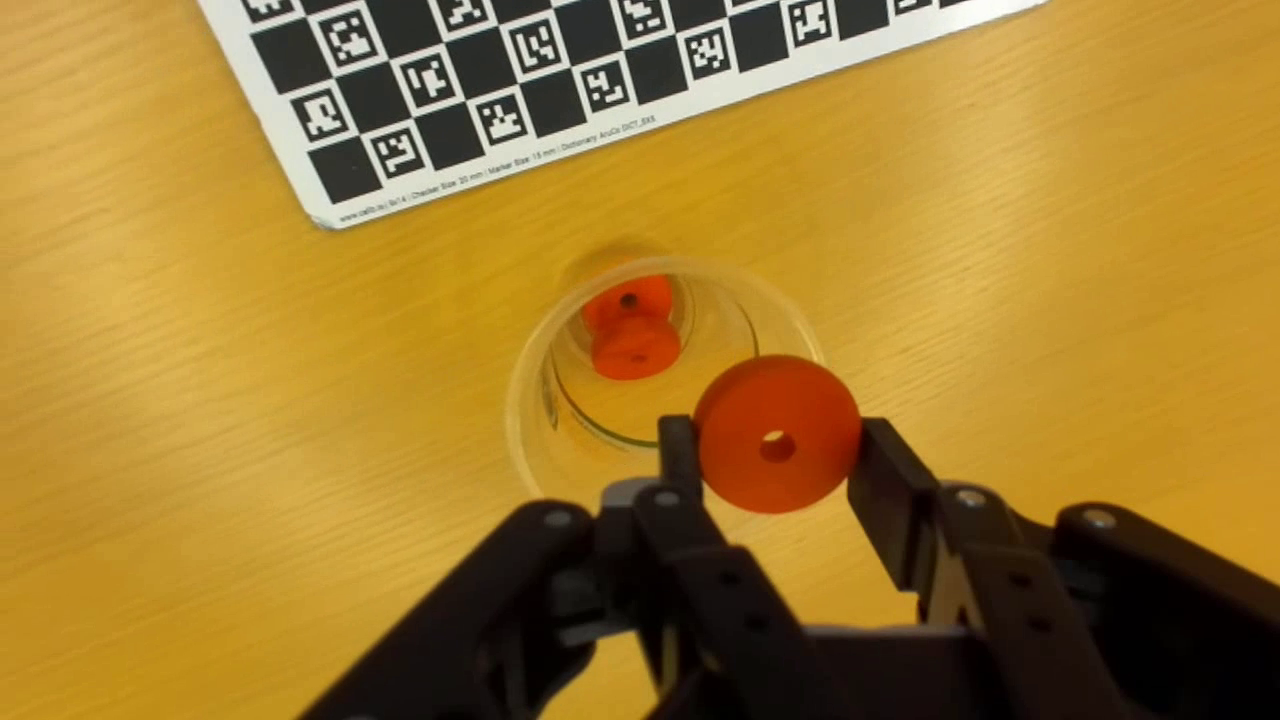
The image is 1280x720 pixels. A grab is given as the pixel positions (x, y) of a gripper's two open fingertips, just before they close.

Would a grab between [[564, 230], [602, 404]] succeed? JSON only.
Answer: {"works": true}

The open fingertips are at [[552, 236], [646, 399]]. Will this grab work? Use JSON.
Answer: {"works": true}

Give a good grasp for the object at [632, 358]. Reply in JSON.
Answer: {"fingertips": [[570, 252], [628, 383]]}

